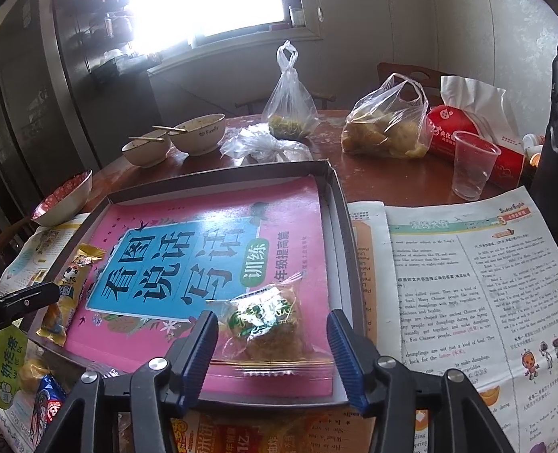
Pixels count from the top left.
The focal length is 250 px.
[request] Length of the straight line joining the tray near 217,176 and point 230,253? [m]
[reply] 0.111
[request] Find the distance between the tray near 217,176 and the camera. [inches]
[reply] 10.8
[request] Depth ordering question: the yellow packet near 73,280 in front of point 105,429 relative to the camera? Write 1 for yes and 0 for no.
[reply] 0
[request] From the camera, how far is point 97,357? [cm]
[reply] 13.5
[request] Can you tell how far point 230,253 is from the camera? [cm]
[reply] 20.5
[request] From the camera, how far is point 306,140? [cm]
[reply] 42.9
